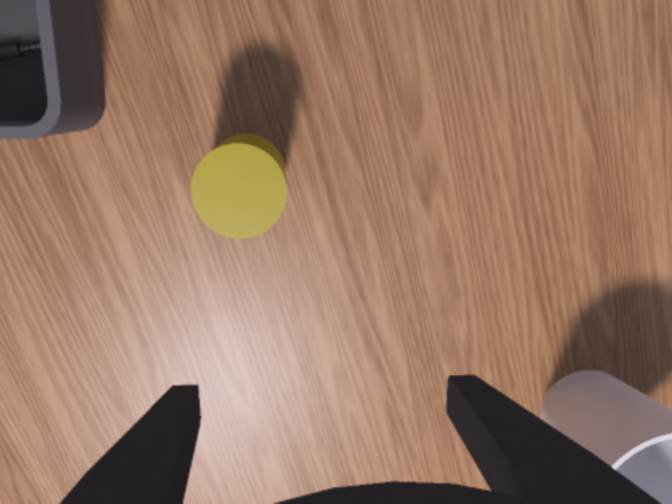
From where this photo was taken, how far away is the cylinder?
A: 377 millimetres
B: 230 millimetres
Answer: B
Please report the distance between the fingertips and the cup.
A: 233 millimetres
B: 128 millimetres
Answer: A
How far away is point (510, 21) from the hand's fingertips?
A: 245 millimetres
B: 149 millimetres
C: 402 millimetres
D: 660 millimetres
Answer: A
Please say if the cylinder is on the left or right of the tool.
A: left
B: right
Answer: A
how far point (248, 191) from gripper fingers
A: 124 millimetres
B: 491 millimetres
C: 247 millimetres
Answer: A
